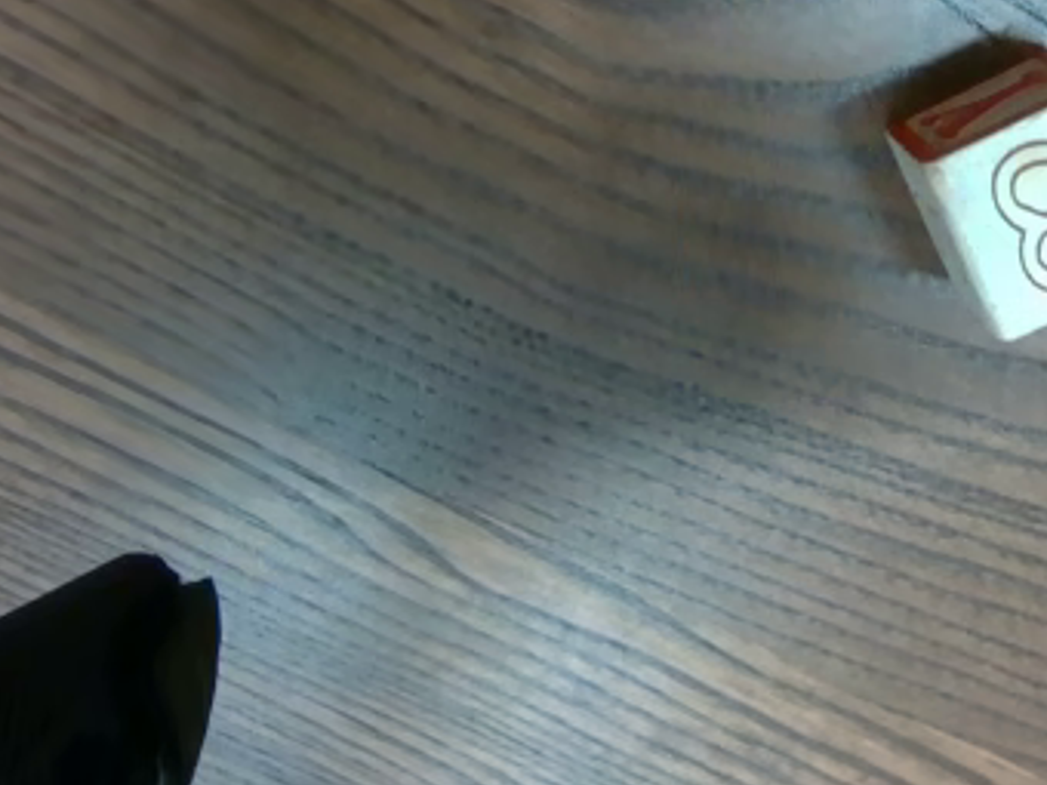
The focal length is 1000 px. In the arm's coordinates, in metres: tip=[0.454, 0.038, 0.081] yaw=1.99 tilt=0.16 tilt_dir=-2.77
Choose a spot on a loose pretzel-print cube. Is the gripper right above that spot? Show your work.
Loose pretzel-print cube: pixel (1042, 195)
Where the gripper would land: (668, 312)
Offset right in the image ≈ 0.052 m
Offset up in the image ≈ 0.029 m
Image right, in the arm's axes = (cos(yaw), sin(yaw)) = (cos(1.99), sin(1.99)) = (-0.407, 0.913)
Image up, in the arm's axes = (-sin(yaw), cos(yaw)) = (-0.913, -0.407)
Move = offset right · image right + offset up · image up = 0.052 · (-0.407, 0.913) + 0.029 · (-0.913, -0.407) = (-0.048, 0.036) m
Target = tip + move = (0.454, 0.038) + (-0.048, 0.036) = (0.406, 0.074) m
Length of the move = √((-0.048)² + 0.036²) = 0.060 m
Lined up (within 0.02 m)? 0.060 ≥ 0.02, so no
